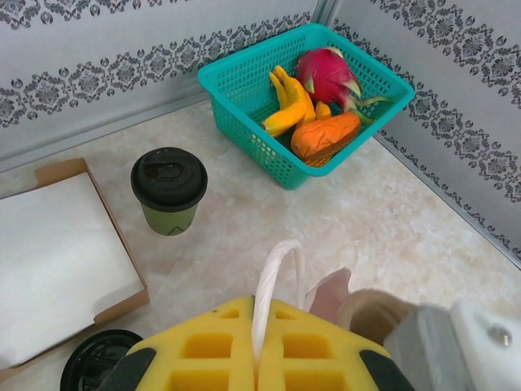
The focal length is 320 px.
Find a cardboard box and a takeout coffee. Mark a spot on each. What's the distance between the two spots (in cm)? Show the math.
Cardboard box: pixel (114, 237), depth ≈ 40.6 cm
Takeout coffee: pixel (168, 189), depth ≈ 35.8 cm
Gap in the image plane ≈ 10.2 cm
Depth gap = 40.6 - 35.8 = 4.8 cm
Total distance = √(gap in the image plane² + depth gap²) = √(10.2² + 4.8²) = 11.3 cm
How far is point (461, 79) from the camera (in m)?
0.576
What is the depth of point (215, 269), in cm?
44.7
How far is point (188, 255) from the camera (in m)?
0.449
